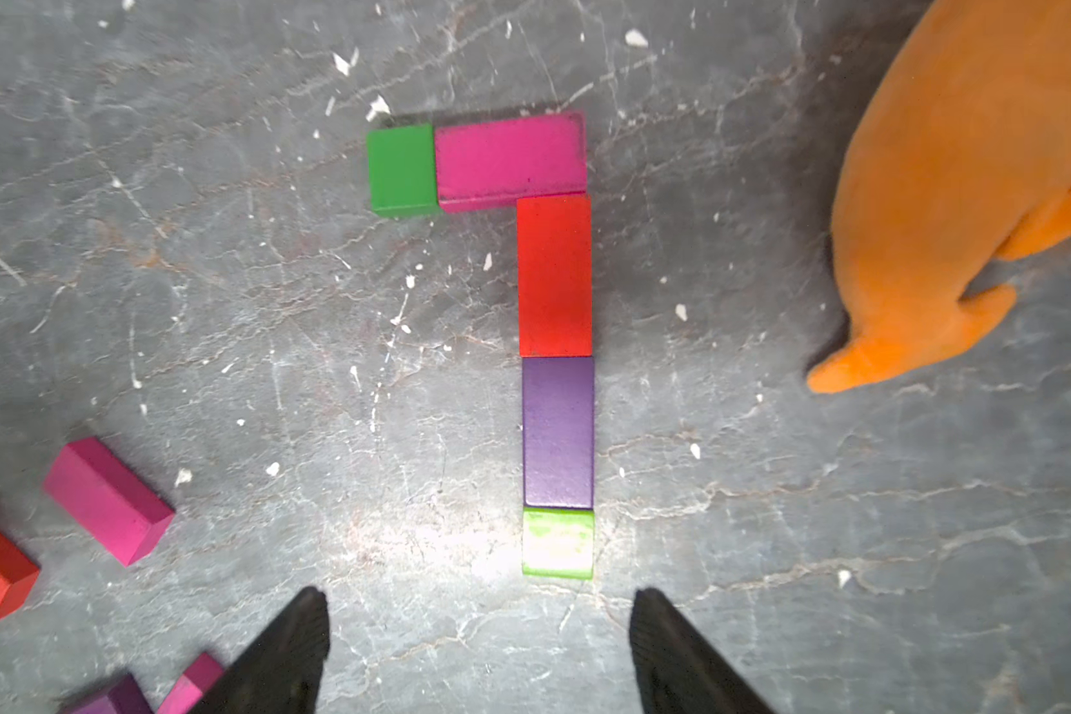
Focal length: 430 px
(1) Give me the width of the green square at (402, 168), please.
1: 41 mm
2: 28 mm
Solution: 2
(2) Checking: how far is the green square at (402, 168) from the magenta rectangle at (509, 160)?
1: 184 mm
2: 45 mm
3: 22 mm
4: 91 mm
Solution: 2
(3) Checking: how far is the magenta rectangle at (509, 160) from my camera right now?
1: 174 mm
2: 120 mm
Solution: 1
